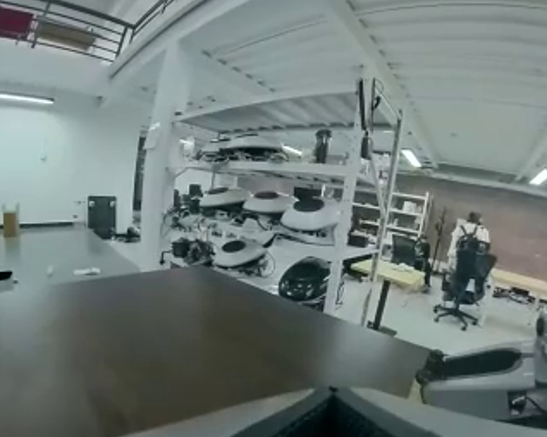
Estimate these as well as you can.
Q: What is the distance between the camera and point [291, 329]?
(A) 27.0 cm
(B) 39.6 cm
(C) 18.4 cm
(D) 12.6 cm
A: B
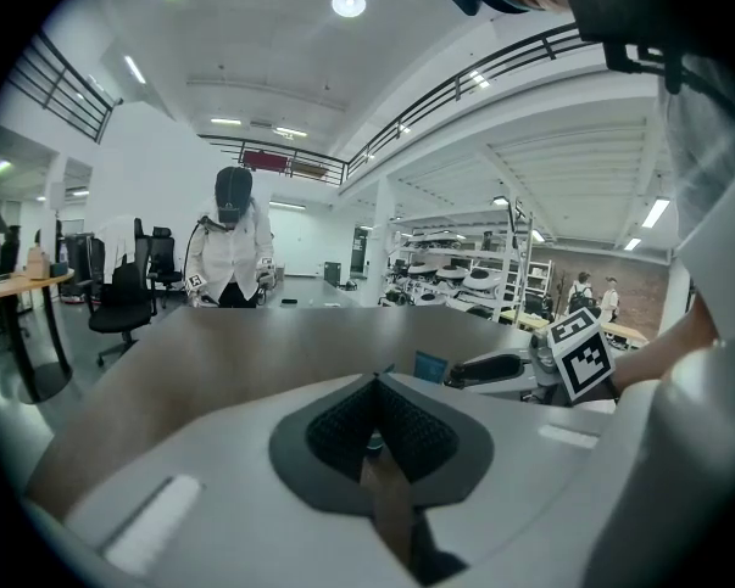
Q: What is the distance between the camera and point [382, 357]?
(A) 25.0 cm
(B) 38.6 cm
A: B
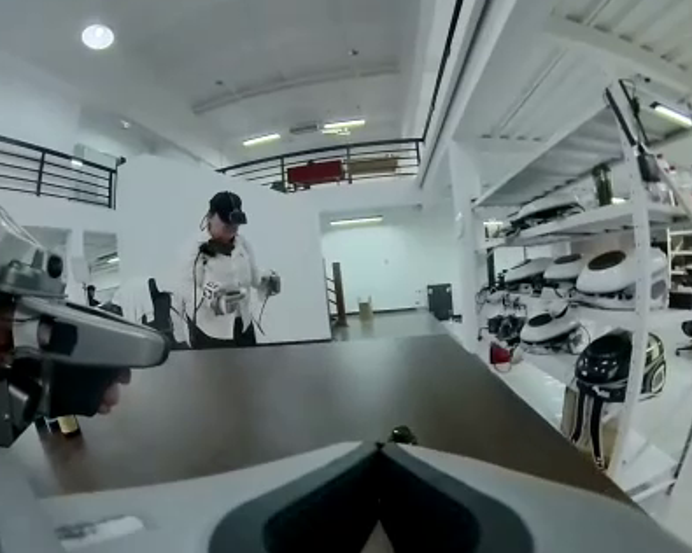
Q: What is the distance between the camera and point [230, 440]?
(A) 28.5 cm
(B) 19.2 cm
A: A
